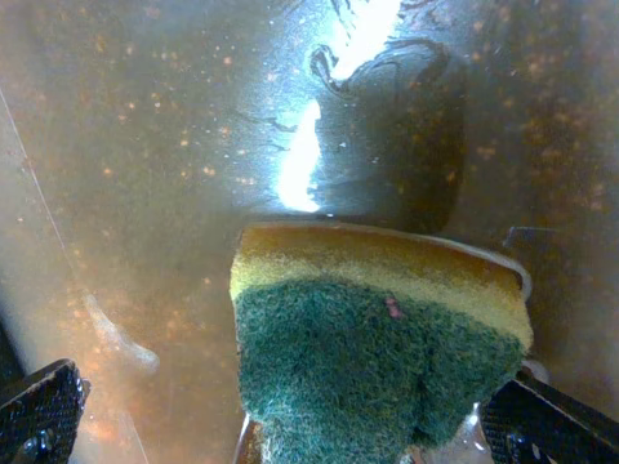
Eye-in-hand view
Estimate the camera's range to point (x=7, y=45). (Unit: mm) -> It's roughly 93 millimeters from the lens.
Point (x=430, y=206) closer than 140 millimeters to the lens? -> Yep.
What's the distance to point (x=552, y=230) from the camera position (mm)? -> About 87 millimeters from the camera.
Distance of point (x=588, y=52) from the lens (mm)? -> It's about 78 millimeters away.
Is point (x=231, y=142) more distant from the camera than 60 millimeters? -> Yep.
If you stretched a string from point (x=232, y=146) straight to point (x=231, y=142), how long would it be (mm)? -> I get 1 millimeter.
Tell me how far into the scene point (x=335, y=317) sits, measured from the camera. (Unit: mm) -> Somewhere near 79 millimeters.
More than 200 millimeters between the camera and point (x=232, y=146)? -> Nope.
